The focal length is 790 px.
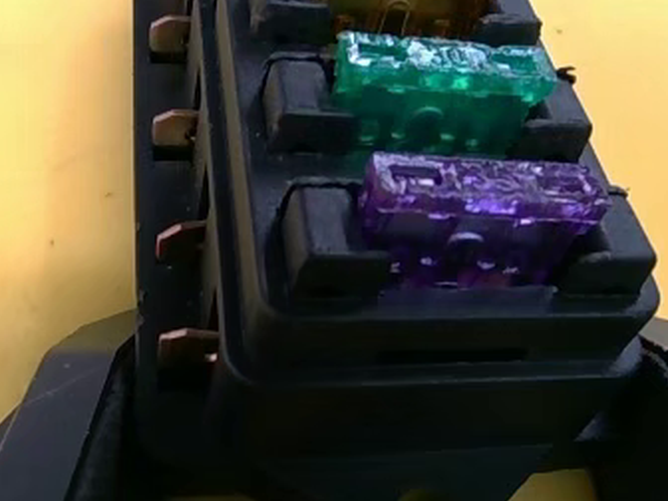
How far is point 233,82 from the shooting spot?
0.255 feet

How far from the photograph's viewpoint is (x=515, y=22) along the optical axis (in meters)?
0.086

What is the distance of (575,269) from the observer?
67 millimetres

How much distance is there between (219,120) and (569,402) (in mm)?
44

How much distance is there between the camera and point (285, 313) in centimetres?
6.1

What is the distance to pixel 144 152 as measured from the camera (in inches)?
3.62

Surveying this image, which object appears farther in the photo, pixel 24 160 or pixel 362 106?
pixel 24 160

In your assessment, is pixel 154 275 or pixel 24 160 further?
pixel 24 160

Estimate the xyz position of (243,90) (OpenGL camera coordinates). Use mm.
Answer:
(-9, 16, -76)

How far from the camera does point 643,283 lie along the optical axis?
0.223ft

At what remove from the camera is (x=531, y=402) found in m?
0.071

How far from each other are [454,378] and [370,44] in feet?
0.102

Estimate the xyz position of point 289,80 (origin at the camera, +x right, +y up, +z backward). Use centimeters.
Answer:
(-0.4, 1.6, -7.3)

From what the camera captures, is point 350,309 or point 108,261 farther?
point 108,261

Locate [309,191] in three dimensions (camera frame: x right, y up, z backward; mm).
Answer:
(-2, 5, -64)

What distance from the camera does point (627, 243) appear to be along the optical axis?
0.067m

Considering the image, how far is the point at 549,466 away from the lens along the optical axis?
81 millimetres

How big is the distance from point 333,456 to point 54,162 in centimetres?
6.5

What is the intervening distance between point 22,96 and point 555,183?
8.7cm

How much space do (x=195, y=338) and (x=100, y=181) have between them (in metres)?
0.048

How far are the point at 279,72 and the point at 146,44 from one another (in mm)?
38
